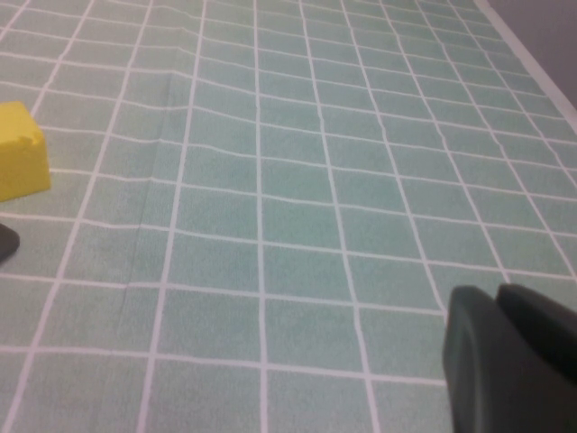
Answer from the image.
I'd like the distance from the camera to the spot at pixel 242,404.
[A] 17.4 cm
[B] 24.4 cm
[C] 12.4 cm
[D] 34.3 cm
[B]
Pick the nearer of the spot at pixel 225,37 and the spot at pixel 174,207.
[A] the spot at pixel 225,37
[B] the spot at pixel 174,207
[B]
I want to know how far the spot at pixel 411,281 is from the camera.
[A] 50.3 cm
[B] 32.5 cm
[B]
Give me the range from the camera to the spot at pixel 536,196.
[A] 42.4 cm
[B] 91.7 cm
[A]
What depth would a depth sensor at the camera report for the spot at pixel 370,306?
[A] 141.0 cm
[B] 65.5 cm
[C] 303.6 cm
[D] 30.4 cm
[D]
